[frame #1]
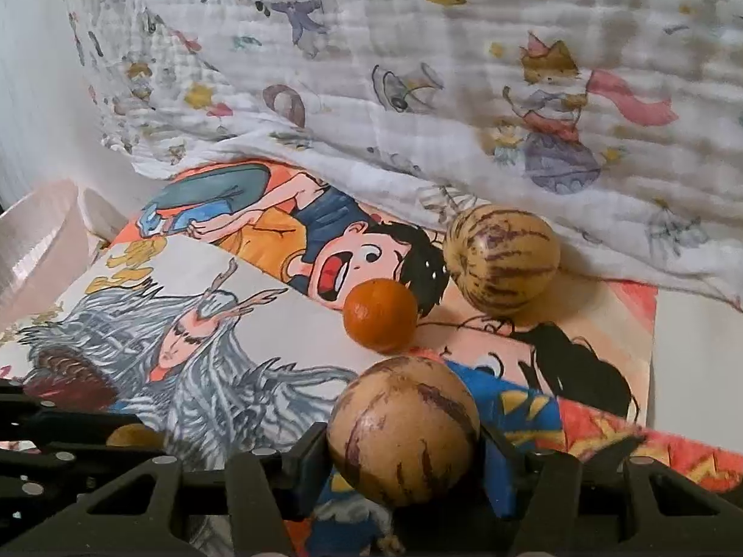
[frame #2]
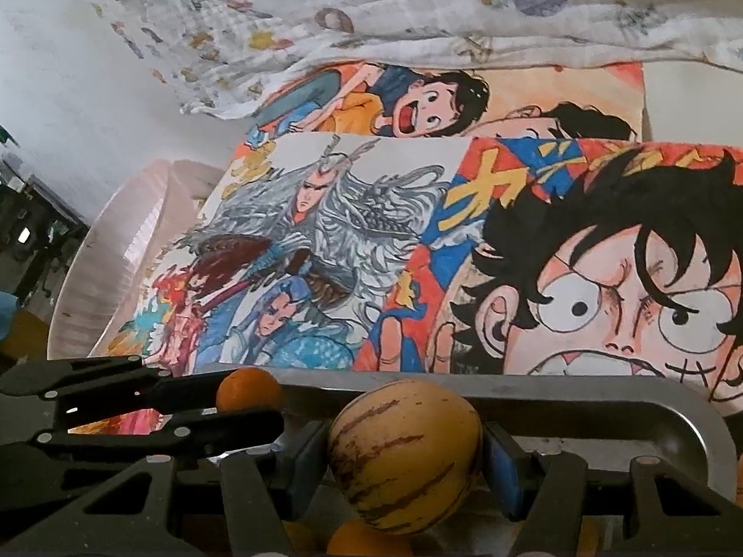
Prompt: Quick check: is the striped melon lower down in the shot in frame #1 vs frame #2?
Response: no

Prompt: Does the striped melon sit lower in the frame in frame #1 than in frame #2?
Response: no

